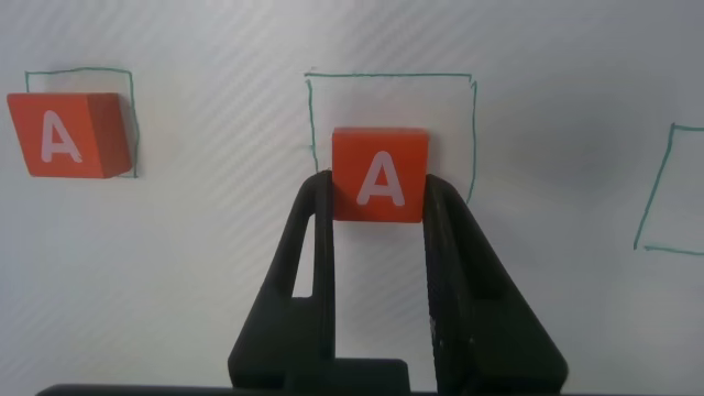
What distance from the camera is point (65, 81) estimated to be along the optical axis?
0.434ft

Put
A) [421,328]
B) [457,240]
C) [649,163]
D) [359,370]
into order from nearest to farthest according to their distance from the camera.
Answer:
[359,370] < [457,240] < [649,163] < [421,328]

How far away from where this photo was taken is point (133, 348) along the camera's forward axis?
17.2 centimetres

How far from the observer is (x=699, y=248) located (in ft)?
0.427

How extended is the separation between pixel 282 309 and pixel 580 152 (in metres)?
0.113

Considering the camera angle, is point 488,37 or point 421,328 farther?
point 421,328

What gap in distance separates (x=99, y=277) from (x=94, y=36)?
0.102m

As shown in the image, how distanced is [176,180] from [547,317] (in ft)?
0.523

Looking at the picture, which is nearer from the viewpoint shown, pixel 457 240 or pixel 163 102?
pixel 457 240

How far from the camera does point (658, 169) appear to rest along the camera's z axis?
12.2 cm

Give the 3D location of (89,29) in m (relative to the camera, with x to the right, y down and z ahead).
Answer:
(-0.092, -0.061, 0.125)

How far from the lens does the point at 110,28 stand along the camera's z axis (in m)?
0.125

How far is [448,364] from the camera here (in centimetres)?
7.9

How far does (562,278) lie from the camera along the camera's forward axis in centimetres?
13.9

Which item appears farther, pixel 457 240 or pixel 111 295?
pixel 111 295

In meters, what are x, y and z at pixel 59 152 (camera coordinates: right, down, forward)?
(-0.103, -0.018, 0.125)

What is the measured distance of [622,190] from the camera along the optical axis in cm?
12.6

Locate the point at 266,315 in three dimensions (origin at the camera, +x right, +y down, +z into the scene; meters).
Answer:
(-0.017, 0.024, 0.075)

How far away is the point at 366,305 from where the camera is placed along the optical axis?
151 mm

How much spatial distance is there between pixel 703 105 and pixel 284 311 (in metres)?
0.145

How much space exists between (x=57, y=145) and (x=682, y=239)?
0.228m

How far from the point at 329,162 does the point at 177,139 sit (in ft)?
0.193

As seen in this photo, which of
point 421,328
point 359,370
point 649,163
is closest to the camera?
point 359,370
